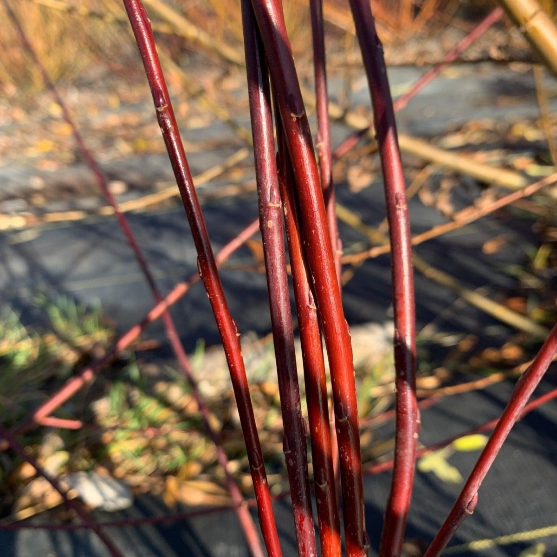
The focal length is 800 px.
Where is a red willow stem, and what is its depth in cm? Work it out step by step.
Location: (276, 284)
Edge pixels: (249, 0), (307, 553)
Apparent size = sqrt((307 - 249)^2 + (553 - 0)^2) = 556 px
Actual size ≈ 24.9 cm
Depth = focal length * actual size / apparent size = 800 * 24.9 / 556 = 35.8 cm
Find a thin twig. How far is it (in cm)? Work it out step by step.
Location: (127, 337)
Edge pixels: (14, 434), (258, 222)
Apparent size = sqrt((258 - 14)^2 + (434 - 222)^2) = 323 px
Actual size ≈ 20.7 cm
Depth = focal length * actual size / apparent size = 800 * 20.7 / 323 = 51.3 cm
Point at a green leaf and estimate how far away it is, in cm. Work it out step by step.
Location: (440, 467)
Edge pixels: (422, 456), (462, 480)
Apparent size = sqrt((462 - 422)^2 + (480 - 456)^2) = 47 px
Actual size ≈ 4.2 cm
Depth = focal length * actual size / apparent size = 800 * 4.2 / 47 = 71.5 cm
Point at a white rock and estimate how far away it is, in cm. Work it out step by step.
Location: (100, 490)
Edge pixels: (62, 477), (132, 502)
Apparent size = sqrt((132 - 62)^2 + (502 - 477)^2) = 74 px
Actual size ≈ 7.0 cm
Depth = focal length * actual size / apparent size = 800 * 7.0 / 74 = 75.7 cm
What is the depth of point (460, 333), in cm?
92.7
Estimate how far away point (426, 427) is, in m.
0.80
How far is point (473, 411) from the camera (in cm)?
80.2
